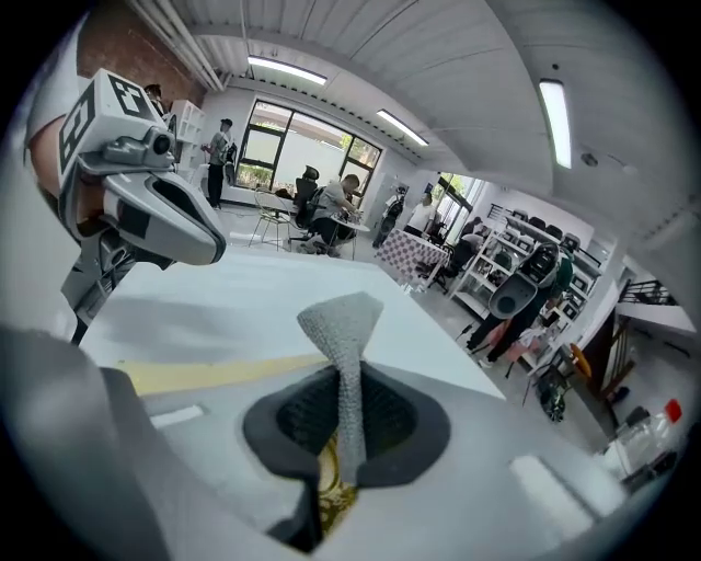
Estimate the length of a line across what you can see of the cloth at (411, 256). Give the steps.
Real size ≈ 57.4 cm
Edge pixels: (400, 273), (423, 240)
Size in pixels = √((423 - 400)² + (273 - 240)²) = 40 px
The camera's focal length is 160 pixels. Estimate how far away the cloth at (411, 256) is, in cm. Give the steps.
Depth = focal length × real size / size in pixels = 160 × 57.4 / 40 = 229.6 cm
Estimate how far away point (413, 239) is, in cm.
219.6
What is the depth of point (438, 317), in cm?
231.7
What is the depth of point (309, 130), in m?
3.364
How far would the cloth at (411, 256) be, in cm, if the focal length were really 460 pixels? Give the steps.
Depth = focal length × real size / size in pixels = 460 × 57.4 / 40 = 660.1 cm
